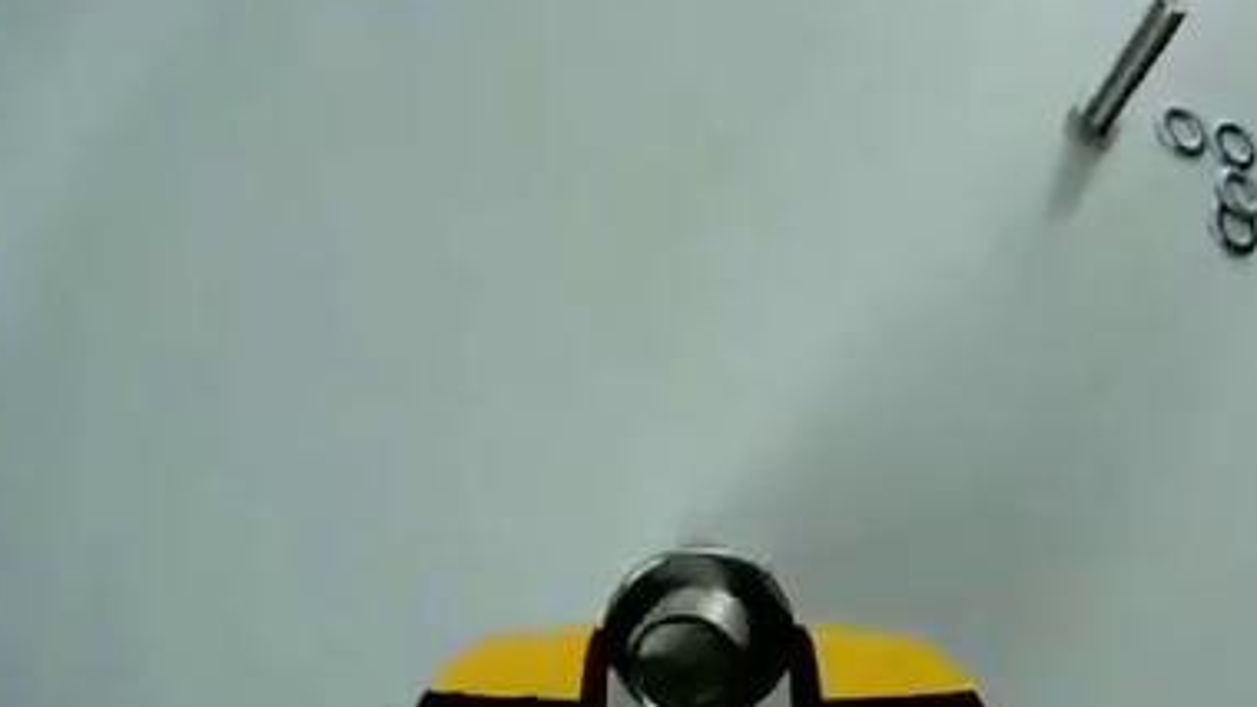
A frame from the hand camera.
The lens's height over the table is 170 millimeters.
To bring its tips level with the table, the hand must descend 37 millimeters.
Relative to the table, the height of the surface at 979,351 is 0 millimeters.
